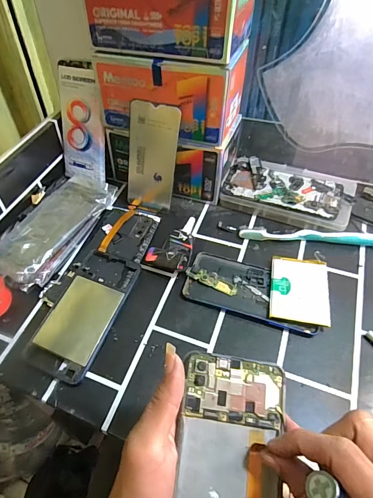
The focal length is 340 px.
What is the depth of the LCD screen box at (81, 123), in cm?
52.3
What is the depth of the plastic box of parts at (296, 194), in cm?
49.2
